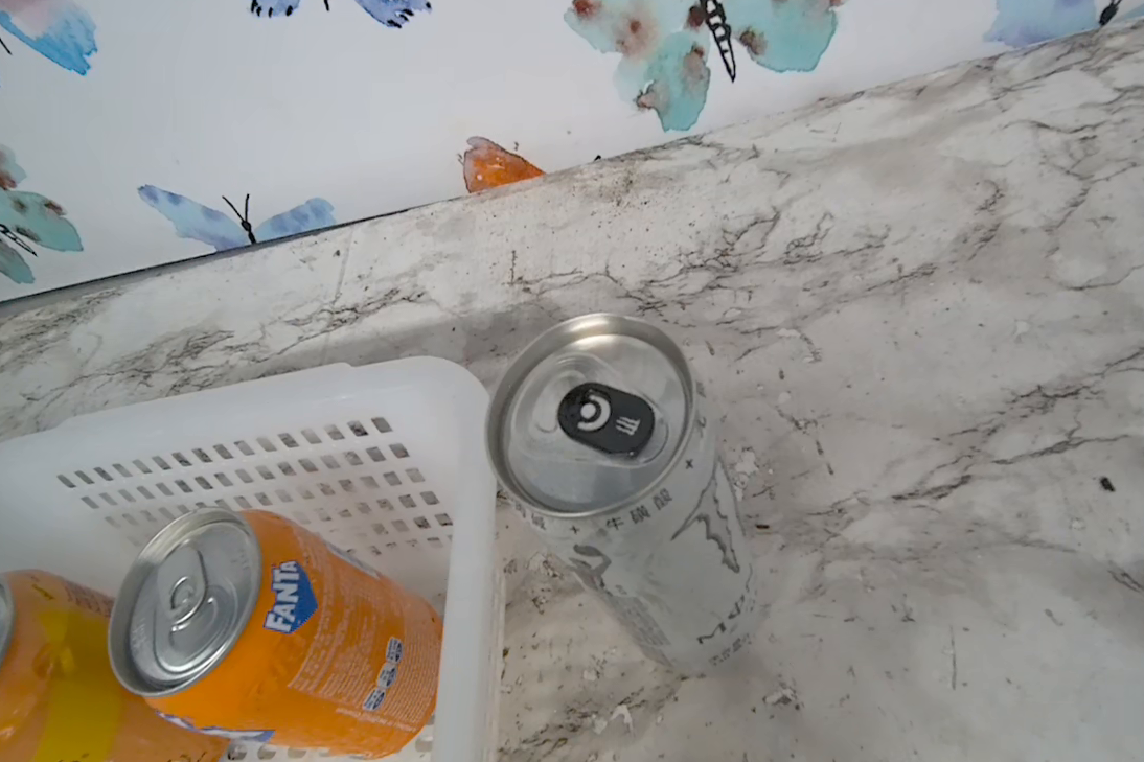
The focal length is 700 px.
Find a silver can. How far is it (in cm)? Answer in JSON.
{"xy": [603, 440], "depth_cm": 16.8}
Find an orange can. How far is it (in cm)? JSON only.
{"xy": [275, 641], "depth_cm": 20.9}
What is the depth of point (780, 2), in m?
0.371
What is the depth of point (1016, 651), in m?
0.247
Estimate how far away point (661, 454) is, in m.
0.164
